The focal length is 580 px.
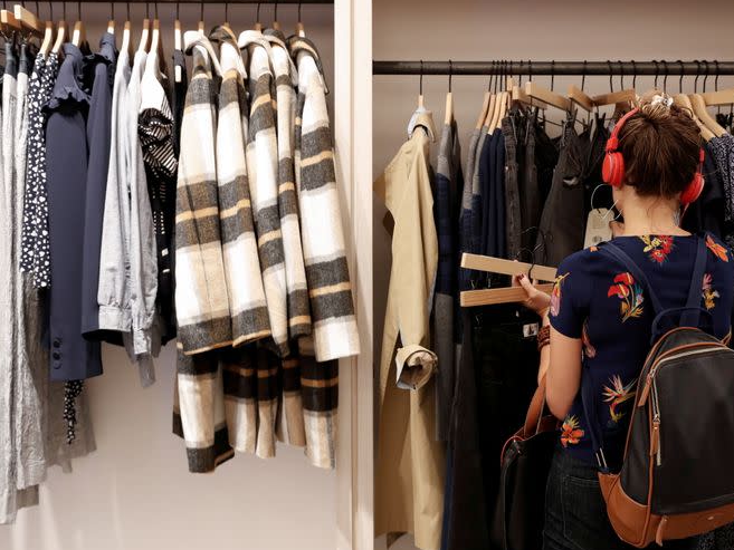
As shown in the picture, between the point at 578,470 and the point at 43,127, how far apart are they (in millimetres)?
1386

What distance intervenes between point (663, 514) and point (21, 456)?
4.39 feet

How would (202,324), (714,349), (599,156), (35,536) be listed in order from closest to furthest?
1. (714,349)
2. (202,324)
3. (599,156)
4. (35,536)

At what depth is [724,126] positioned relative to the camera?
5.25 feet

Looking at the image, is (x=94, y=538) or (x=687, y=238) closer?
(x=687, y=238)

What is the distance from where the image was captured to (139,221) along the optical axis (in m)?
1.33

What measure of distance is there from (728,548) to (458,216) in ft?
3.19

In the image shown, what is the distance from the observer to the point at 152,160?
1.36 m

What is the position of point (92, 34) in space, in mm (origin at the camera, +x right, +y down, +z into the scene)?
(-827, -727, 1756)

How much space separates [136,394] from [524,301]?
1.23 metres

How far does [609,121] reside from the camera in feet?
5.16

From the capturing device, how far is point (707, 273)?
1.06m

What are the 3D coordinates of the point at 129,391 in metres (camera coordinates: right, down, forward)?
(-0.74, 0.36, 1.82)

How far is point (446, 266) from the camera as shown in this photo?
150 centimetres

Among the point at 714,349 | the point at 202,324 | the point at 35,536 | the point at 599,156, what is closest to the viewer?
the point at 714,349

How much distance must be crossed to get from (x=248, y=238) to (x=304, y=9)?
33.7 inches

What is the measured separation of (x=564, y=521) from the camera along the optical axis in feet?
3.73

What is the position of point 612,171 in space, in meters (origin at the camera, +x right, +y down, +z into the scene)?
(0.45, -0.19, 1.06)

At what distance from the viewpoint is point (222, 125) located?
4.27 feet

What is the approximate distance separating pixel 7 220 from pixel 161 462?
0.89m

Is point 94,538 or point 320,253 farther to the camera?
point 94,538

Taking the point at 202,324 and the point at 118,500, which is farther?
the point at 118,500

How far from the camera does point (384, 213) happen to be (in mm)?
1798
